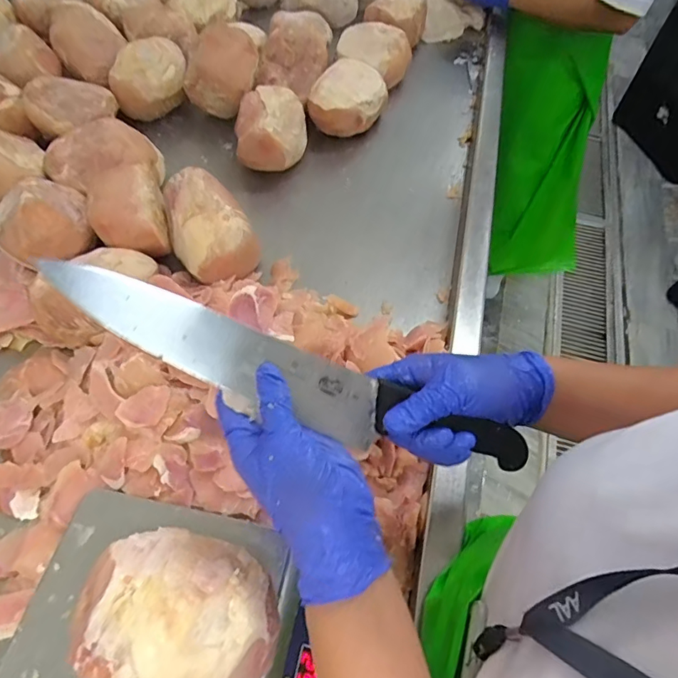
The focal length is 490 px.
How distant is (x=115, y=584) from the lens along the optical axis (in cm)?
29.1

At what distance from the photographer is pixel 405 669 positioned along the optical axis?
0.27 metres

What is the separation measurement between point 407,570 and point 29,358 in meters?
0.51

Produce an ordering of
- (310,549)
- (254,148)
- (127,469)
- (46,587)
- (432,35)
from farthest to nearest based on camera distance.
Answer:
1. (432,35)
2. (254,148)
3. (127,469)
4. (46,587)
5. (310,549)

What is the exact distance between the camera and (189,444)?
47.9 centimetres

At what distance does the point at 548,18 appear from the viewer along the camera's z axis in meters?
0.94

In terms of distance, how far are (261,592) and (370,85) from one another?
0.82 m

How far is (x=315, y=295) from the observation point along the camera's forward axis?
2.191 ft

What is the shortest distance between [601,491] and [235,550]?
0.24 meters

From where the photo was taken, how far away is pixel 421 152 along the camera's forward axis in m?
0.84

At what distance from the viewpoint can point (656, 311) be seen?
5.494ft

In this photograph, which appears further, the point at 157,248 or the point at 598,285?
the point at 598,285

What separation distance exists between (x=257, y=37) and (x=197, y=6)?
12.8 centimetres

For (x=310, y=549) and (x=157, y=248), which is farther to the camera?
(x=157, y=248)

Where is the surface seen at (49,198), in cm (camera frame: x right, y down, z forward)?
(-36.7, -17.8, 61.6)

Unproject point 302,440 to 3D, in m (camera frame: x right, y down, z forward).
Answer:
(-0.022, 0.061, 0.294)

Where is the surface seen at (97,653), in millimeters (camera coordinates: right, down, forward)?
(-139, 181, 280)

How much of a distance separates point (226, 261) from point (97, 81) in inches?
17.41

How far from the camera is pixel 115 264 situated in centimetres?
58.7

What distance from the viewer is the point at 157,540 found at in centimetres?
32.5

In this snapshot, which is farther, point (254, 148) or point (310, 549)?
point (254, 148)

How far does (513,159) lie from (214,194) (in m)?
0.87

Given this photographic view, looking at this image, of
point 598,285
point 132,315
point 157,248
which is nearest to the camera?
point 132,315
